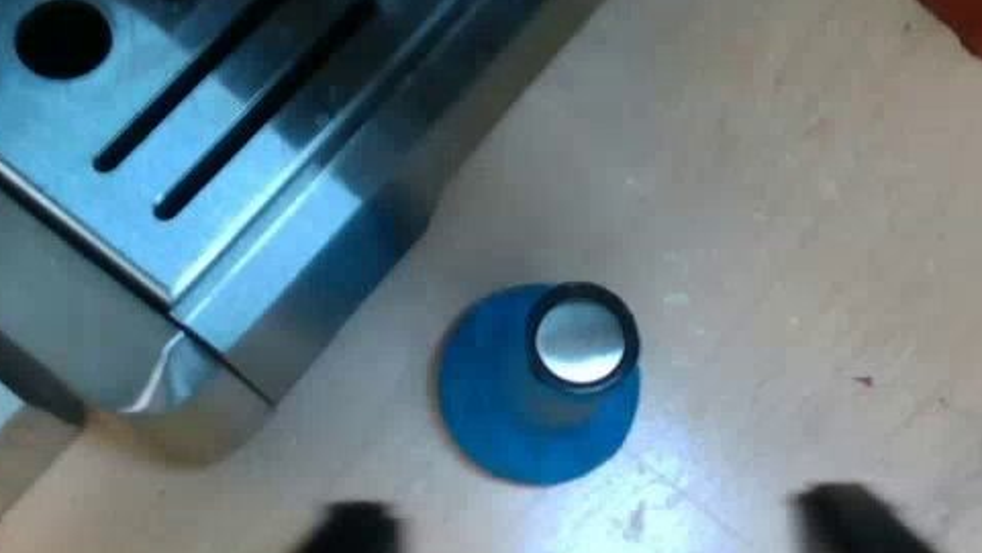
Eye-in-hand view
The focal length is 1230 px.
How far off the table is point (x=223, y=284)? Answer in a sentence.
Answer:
It's 2.1 inches up.
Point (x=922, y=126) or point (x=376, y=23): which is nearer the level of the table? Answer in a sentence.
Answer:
It's point (x=922, y=126).
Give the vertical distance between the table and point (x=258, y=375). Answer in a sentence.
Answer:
Its height is 1.3 inches.
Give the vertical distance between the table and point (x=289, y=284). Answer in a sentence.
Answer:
It's 2.0 inches up.
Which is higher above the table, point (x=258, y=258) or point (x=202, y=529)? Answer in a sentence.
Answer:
Point (x=258, y=258) is higher.
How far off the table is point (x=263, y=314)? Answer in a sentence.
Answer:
It's 1.9 inches up.
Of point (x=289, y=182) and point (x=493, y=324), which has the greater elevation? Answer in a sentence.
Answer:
It's point (x=289, y=182).
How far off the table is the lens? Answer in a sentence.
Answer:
It's 12.2 inches up.
